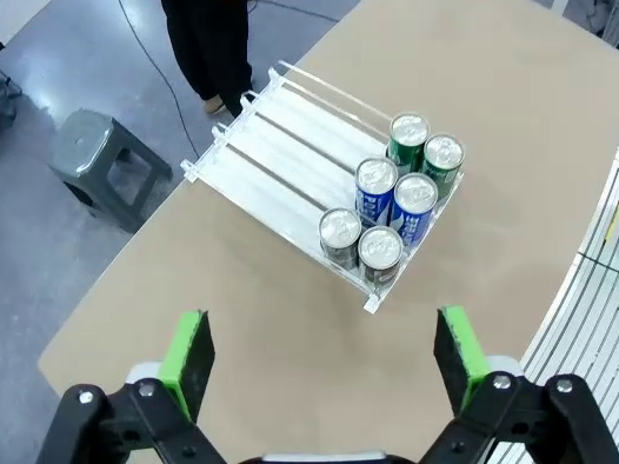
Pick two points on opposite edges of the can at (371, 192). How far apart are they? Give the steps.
True size ≈ 4.4 cm
Endpoints: (355, 192), (392, 192)
Size in pixels = 392 - 355 = 37 px
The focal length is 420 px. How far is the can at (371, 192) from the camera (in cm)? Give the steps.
Distance = focal length × true size / size in pixels = 420 × 4.4 / 37 = 49.9 cm
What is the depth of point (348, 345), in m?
0.558
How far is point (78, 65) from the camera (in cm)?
208.7
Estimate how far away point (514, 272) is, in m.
0.578
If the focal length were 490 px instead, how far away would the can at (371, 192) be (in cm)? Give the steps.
Distance = focal length × true size / size in pixels = 490 × 4.4 / 37 = 58.3 cm
